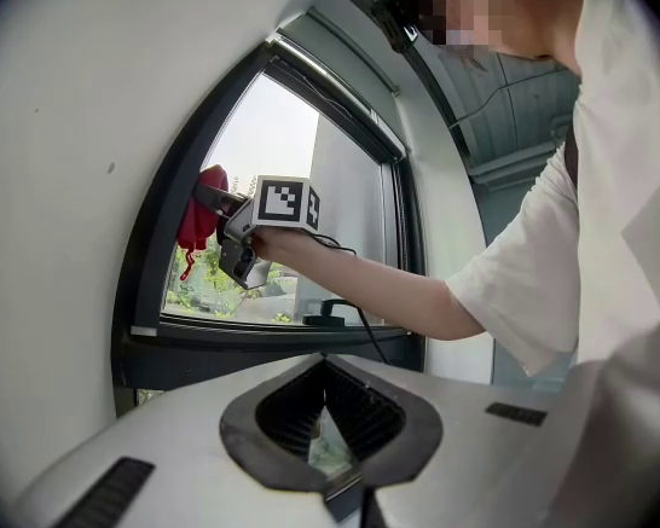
the surface at (162,312) camera depth (cm):
19.5
the surface at (177,189) distance from the surface at (326,324) (cm):
37.3
the surface at (398,195) range from camera (cm):
72.7
range to the surface at (378,210) (cm):
78.8
range to the surface at (326,324) (cm):
39.8
